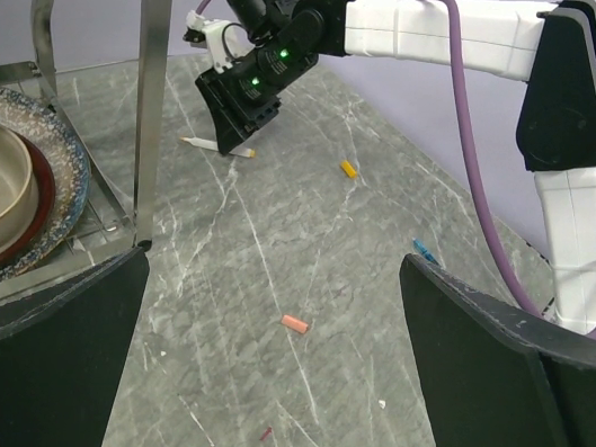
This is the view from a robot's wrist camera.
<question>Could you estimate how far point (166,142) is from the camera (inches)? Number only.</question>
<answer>25.1</answer>
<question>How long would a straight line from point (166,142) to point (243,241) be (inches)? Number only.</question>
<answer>7.8</answer>
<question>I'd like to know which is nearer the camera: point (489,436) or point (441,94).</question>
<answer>point (489,436)</answer>
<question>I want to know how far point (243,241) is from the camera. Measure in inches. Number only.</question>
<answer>22.5</answer>
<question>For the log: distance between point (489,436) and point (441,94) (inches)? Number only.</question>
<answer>32.1</answer>
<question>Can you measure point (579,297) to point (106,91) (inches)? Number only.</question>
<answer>26.5</answer>
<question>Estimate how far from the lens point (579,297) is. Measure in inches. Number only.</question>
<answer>17.0</answer>
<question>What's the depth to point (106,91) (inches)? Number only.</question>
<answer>26.2</answer>
